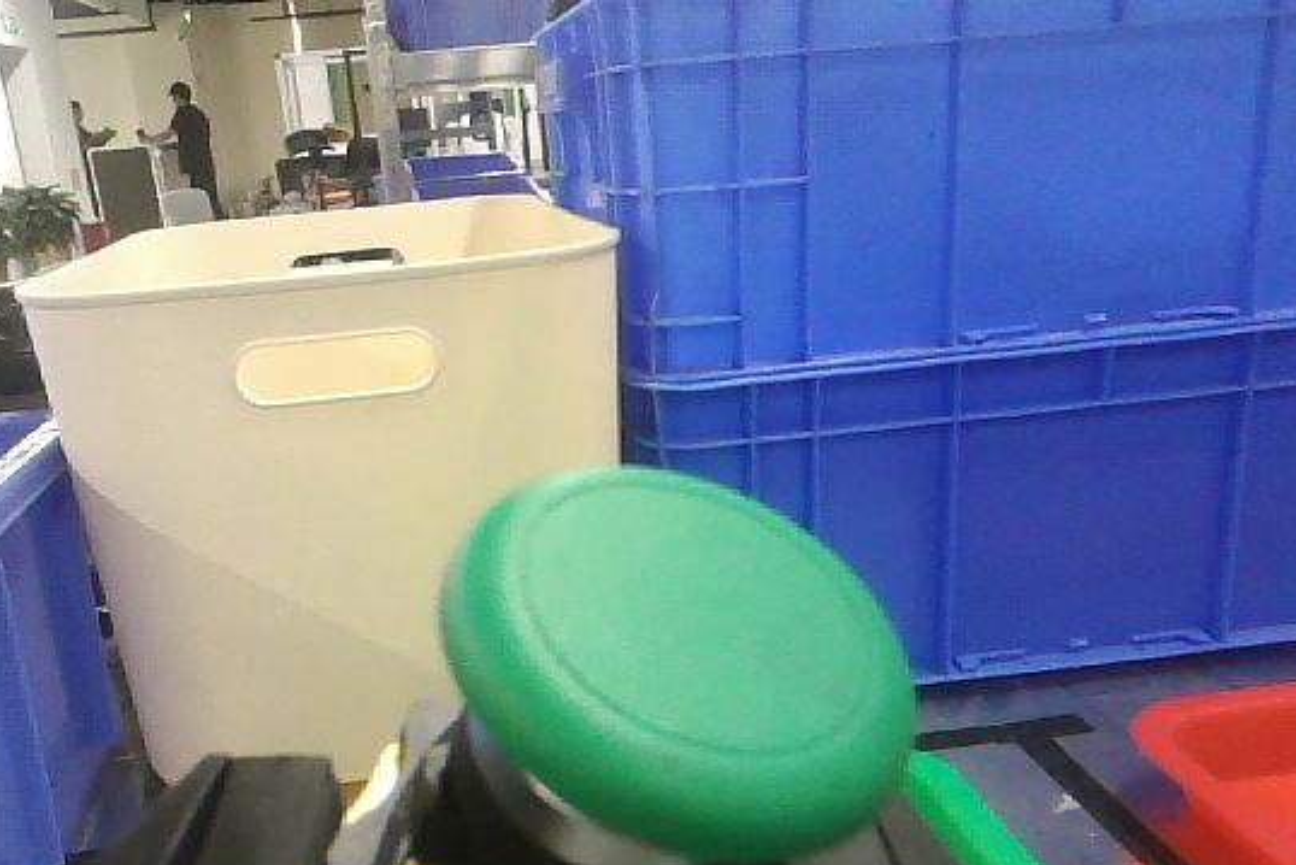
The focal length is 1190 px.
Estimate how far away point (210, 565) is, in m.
0.484
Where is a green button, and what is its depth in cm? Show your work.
Location: (663, 649)
Edge pixels: (474, 530), (887, 796)
Size in the image = √((887 − 474)² + (796 − 530)²) = 491 px
Physical size ≈ 3.6 cm
Distance = focal length × physical size ÷ size in the image = 1190 × 3.6 ÷ 491 = 8.7 cm
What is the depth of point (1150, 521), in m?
0.561
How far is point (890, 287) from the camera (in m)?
0.516
